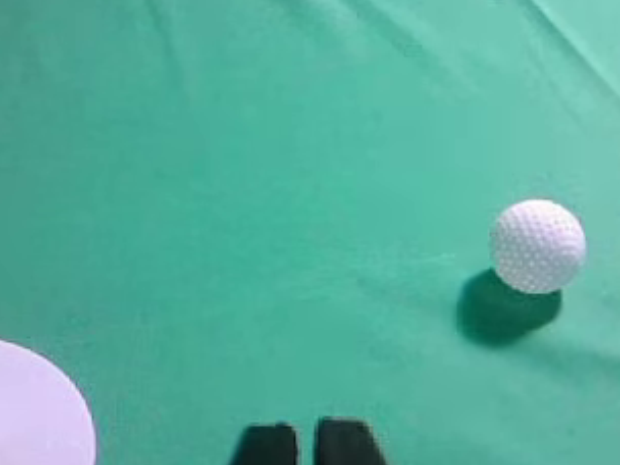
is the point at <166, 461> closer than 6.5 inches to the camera no
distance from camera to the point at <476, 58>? 22.5 inches
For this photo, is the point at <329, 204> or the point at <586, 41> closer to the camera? the point at <329, 204>
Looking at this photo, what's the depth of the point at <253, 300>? 17.2 inches
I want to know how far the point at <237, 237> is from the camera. 18.5 inches
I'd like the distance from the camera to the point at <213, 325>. 16.8 inches
